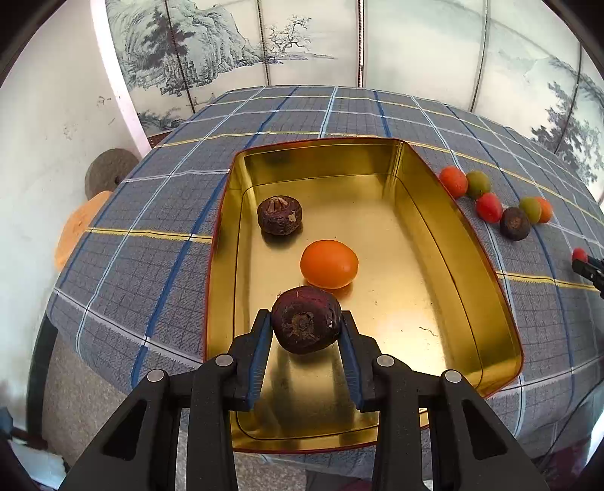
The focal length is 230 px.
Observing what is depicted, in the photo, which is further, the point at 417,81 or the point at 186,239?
the point at 417,81

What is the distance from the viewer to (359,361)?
0.255 ft

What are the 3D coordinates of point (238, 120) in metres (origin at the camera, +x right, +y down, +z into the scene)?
(-0.123, -0.259, 0.380)

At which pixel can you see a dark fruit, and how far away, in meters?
[306,319], 0.110 meters

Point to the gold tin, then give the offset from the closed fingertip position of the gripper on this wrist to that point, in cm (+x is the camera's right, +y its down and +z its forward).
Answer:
(434, 212), offset (11.7, -7.3, 4.9)

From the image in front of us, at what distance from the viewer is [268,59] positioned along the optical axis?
809 mm

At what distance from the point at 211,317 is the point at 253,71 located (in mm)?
1240

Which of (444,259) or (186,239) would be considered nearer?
(444,259)

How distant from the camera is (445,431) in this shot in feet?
0.14

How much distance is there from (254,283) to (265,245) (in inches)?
1.47

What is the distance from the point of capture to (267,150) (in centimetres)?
20.8

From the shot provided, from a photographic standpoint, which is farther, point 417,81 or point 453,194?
point 417,81

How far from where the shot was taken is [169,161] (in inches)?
12.38

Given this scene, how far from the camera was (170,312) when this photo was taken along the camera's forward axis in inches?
6.51

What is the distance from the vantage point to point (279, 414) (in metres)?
0.12

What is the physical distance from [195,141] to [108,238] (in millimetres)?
226

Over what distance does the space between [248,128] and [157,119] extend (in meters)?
1.36

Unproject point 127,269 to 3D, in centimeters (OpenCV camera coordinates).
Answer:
(-18.6, 1.5, 19.4)

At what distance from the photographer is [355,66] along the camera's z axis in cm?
67.0
